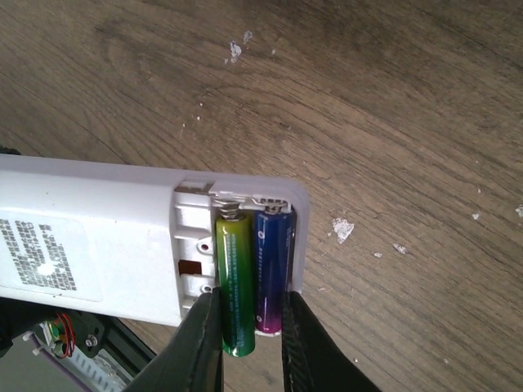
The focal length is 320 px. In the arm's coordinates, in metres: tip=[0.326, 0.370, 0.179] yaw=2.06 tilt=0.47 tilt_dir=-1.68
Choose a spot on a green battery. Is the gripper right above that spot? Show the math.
Green battery: at (234, 278)
Spot straight below the gripper: (265, 311)
Gap right in the picture ≈ -0.006 m
Gap up in the picture ≈ 0.012 m
Picture right, in the arm's axes = (cos(yaw), sin(yaw)) = (cos(2.06), sin(2.06)) = (-0.470, 0.883)
Picture up, in the arm's axes = (-sin(yaw), cos(yaw)) = (-0.883, -0.470)
Move = gap right · picture right + gap up · picture up = -0.006 · (-0.470, 0.883) + 0.012 · (-0.883, -0.470) = (-0.008, -0.011) m
Goal = tip + move = (0.326, 0.370) + (-0.008, -0.011) = (0.318, 0.359) m
Length of the move = √((-0.008)² + (-0.011)²) = 0.014 m
Lined up (within 0.02 m)? 0.014 < 0.02, so yes
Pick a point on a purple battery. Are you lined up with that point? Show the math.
Purple battery: at (271, 269)
Spot straight below the gripper: (265, 311)
Gap right in the picture ≈ 0.003 m
Gap up in the picture ≈ 0.014 m
Picture right, in the arm's axes = (cos(yaw), sin(yaw)) = (cos(2.06), sin(2.06)) = (-0.470, 0.883)
Picture up, in the arm's axes = (-sin(yaw), cos(yaw)) = (-0.883, -0.470)
Move = gap right · picture right + gap up · picture up = 0.003 · (-0.470, 0.883) + 0.014 · (-0.883, -0.470) = (-0.014, -0.004) m
Goal = tip + move = (0.326, 0.370) + (-0.014, -0.004) = (0.312, 0.366) m
Length of the move = √((-0.014)² + (-0.004)²) = 0.015 m
Lined up (within 0.02 m)? 0.015 < 0.02, so yes
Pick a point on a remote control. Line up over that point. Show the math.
Remote control: at (98, 237)
Spot straight below the gripper: (265, 311)
Gap right in the picture ≈ -0.043 m
Gap up in the picture ≈ 0.023 m
Picture right, in the arm's axes = (cos(yaw), sin(yaw)) = (cos(2.06), sin(2.06)) = (-0.470, 0.883)
Picture up, in the arm's axes = (-sin(yaw), cos(yaw)) = (-0.883, -0.470)
Move = gap right · picture right + gap up · picture up = -0.043 · (-0.470, 0.883) + 0.023 · (-0.883, -0.470) = (0.000, -0.049) m
Goal = tip + move = (0.326, 0.370) + (0.000, -0.049) = (0.326, 0.321) m
Length of the move = √(0.000² + (-0.049)²) = 0.049 m
Lined up before the move (within 0.02 m)? 0.049 ≥ 0.02, so no
